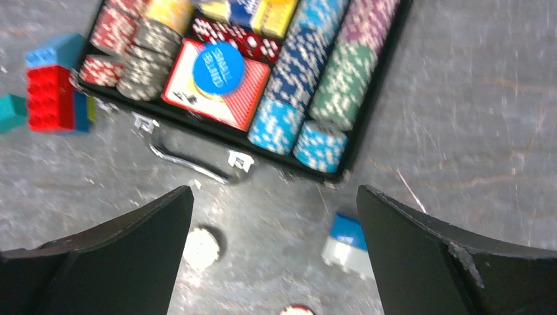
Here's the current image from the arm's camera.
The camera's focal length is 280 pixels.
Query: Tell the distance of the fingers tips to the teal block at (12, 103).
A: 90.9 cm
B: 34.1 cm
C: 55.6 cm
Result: B: 34.1 cm
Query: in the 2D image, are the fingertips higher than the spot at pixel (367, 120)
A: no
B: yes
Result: A: no
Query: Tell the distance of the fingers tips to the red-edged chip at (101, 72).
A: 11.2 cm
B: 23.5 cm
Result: B: 23.5 cm
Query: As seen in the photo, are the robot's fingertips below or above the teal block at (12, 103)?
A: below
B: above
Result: A: below
